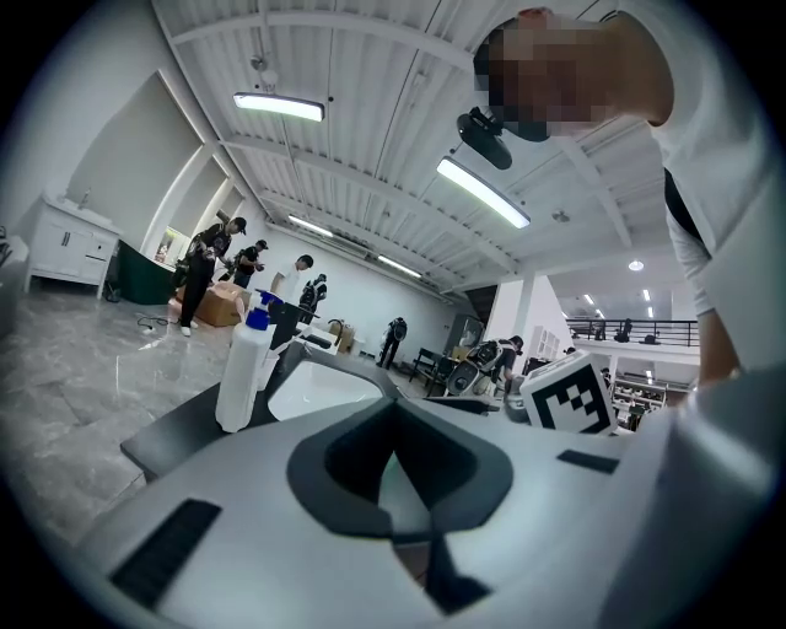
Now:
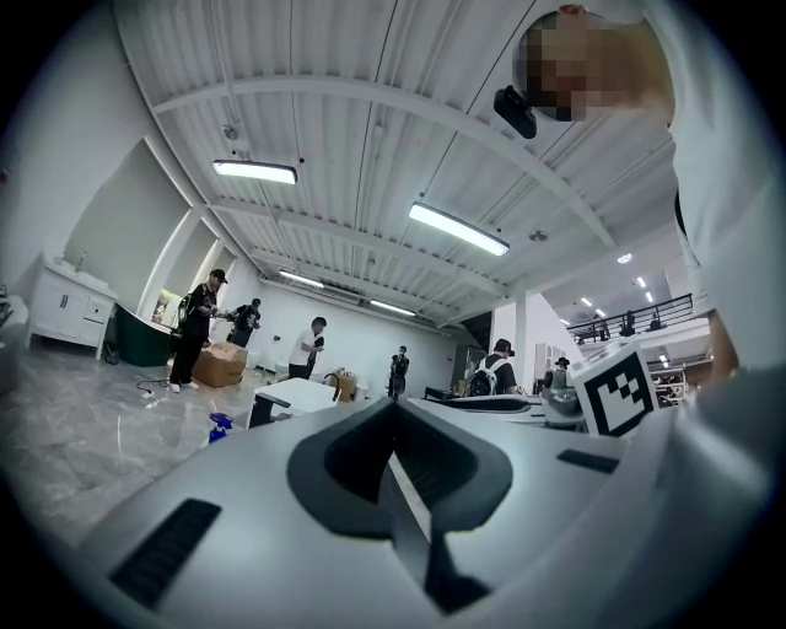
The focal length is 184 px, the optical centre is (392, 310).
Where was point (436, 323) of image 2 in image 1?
[440, 289]
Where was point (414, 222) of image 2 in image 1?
[440, 178]
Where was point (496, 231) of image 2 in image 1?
[520, 203]
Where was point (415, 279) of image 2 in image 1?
[428, 239]
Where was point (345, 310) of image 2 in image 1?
[351, 263]
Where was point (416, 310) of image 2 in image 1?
[423, 272]
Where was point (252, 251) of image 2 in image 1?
[262, 192]
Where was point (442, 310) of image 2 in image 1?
[448, 276]
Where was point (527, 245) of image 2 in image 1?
[548, 223]
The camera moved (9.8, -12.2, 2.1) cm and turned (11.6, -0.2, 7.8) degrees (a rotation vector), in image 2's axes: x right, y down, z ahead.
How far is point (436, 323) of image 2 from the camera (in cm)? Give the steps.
Same point in image 1: (440, 289)
Lens distortion: small
With the camera's turn undone = (440, 289) rotated by (-11.6, 0.2, -7.8) degrees = (440, 320)
Shift in x = 440 - 436 = 4 px, too small to triangulate
Depth by eye ~ 475.0 cm
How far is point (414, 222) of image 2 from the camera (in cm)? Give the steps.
Same point in image 1: (440, 178)
Lens distortion: too large to triangulate
Depth by eye ~ 229.1 cm
